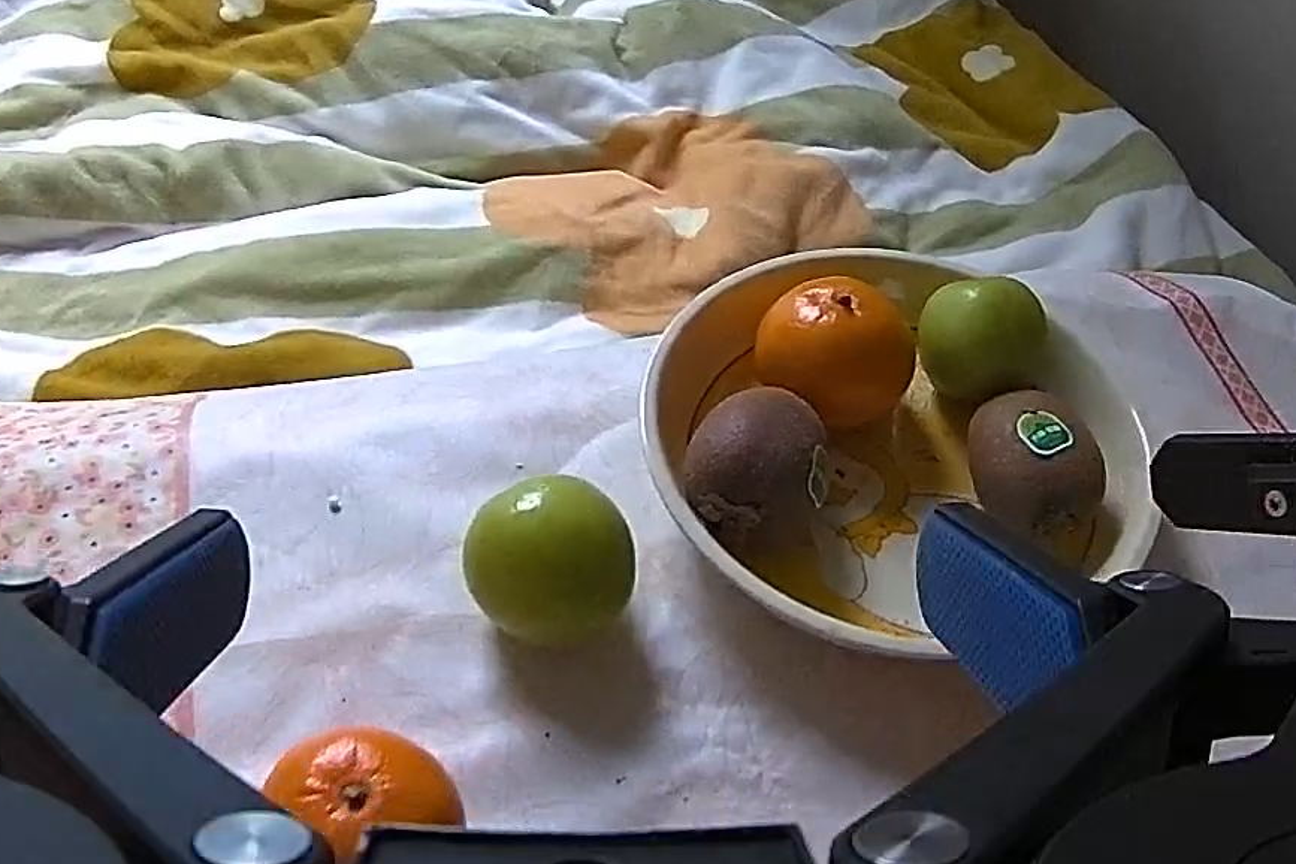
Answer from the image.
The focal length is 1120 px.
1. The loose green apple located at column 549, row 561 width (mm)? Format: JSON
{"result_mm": 56}
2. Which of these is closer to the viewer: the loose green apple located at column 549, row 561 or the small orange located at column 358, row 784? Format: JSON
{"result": "small orange"}
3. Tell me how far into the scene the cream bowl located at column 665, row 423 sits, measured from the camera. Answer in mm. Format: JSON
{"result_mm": 405}
